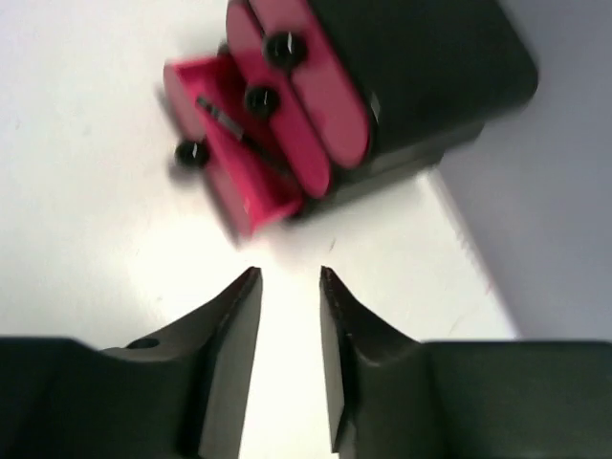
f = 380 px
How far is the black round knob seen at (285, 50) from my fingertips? About 17.0 centimeters straight-line.
